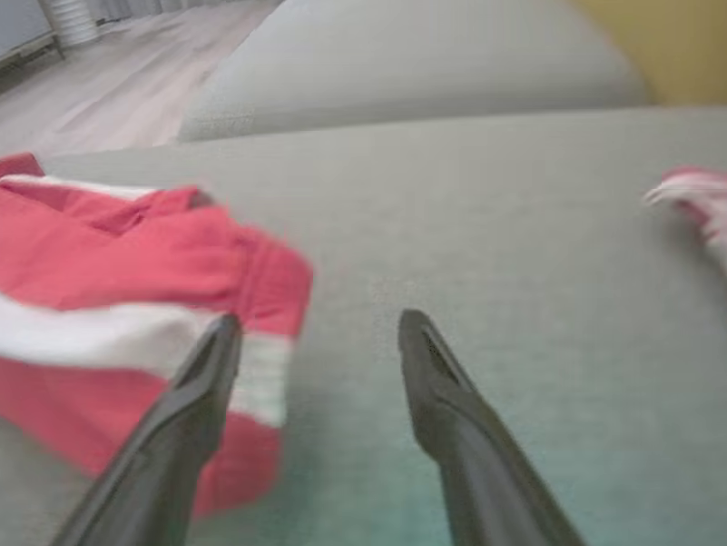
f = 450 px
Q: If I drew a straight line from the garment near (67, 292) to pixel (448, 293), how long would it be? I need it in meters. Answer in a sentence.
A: The distance from the garment near (67, 292) to pixel (448, 293) is 0.141 meters.
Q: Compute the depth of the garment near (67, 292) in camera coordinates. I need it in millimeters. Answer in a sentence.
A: The garment near (67, 292) has a depth from the camera of 127 millimeters.
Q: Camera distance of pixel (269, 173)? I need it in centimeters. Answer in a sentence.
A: Pixel (269, 173) is at a depth of 29.1 centimeters.
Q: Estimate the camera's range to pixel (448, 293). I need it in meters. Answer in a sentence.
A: From where the picture was taken, pixel (448, 293) is about 0.192 meters away.
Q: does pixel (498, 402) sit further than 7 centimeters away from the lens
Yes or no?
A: Yes
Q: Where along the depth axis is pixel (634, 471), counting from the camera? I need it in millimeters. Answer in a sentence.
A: Relative to the camera, pixel (634, 471) sits at a depth of 135 millimeters.
